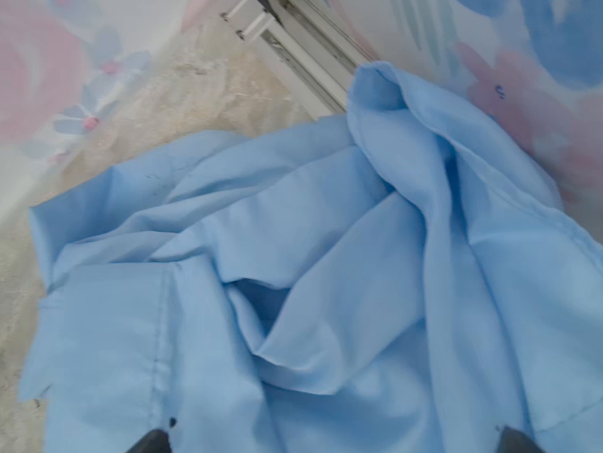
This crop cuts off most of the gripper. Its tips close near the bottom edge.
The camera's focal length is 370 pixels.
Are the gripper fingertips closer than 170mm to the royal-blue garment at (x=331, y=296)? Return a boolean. True
